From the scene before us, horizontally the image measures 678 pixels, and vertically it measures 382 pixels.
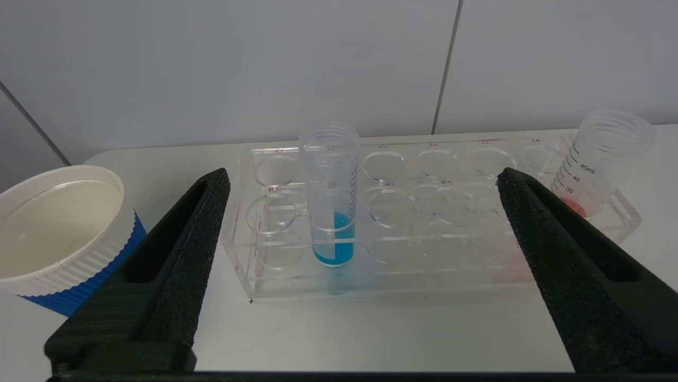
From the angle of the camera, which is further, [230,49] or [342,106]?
[342,106]

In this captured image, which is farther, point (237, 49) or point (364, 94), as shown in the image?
point (364, 94)

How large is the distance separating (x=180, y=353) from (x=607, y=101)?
46.8cm

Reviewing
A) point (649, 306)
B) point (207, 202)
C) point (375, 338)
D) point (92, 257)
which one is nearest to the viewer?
point (649, 306)

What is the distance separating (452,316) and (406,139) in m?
0.197

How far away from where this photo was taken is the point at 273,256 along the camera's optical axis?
27.4 cm

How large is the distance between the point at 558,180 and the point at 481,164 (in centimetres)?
6.9

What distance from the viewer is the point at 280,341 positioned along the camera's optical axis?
0.235 meters

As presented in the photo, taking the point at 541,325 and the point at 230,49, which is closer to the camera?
the point at 541,325

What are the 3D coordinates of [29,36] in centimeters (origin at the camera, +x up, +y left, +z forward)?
(12.6, 25.5, 28.3)

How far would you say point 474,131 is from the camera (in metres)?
0.389

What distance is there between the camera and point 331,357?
8.92 inches

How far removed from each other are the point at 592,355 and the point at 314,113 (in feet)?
1.044

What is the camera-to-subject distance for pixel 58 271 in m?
0.172

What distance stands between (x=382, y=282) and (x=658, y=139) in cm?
35.6

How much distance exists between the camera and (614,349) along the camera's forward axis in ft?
0.221

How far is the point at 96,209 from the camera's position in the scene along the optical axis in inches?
9.28

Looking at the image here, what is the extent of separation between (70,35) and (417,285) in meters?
0.350

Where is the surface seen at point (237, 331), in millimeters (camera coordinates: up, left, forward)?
(-101, 69, 241)

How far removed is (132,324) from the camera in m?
0.064

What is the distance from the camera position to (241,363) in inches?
8.90

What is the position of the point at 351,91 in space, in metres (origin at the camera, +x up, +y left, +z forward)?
(0.097, -0.016, 0.342)

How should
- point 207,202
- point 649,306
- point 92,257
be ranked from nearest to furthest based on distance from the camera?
point 649,306 < point 207,202 < point 92,257
